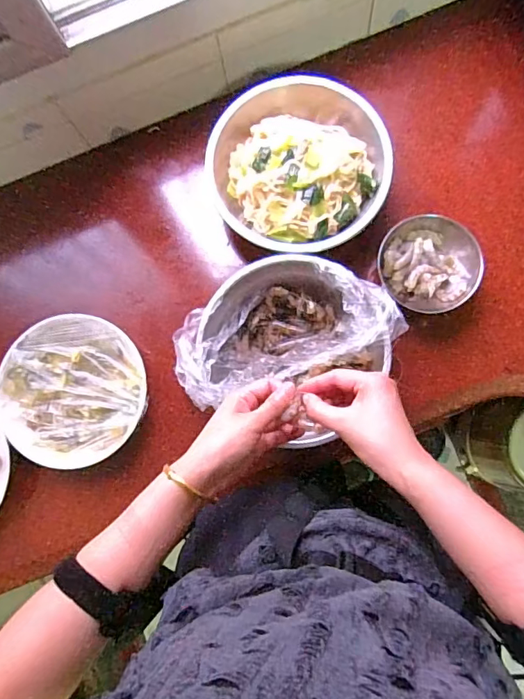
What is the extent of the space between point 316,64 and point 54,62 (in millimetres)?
320

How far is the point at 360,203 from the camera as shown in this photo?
566mm

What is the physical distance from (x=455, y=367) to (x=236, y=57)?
1.525 feet

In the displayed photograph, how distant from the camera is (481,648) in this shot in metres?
0.335

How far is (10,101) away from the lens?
0.547 metres

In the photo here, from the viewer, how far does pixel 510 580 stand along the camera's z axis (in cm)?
32.6

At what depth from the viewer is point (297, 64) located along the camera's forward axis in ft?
2.070

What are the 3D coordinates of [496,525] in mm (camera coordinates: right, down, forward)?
(174, 130, 346)

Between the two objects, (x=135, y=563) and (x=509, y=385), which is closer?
(x=135, y=563)

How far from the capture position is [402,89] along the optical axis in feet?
2.031

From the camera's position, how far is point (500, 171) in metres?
0.598

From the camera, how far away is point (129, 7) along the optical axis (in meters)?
0.512

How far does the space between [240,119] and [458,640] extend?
0.579 m

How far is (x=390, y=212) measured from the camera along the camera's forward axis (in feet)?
1.958

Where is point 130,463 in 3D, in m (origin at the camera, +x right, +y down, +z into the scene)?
(-0.158, 0.138, 0.577)

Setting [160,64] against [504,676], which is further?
[160,64]

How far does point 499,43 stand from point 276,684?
0.741m

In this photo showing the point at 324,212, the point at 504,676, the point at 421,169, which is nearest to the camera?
the point at 504,676

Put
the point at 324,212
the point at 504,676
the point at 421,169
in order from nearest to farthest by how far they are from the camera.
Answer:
the point at 504,676, the point at 324,212, the point at 421,169

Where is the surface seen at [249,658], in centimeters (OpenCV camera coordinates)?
(-0.6, 14.5, 22.1)

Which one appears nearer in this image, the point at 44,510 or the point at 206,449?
the point at 206,449

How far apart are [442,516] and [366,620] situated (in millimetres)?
122

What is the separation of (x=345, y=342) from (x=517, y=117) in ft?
1.267
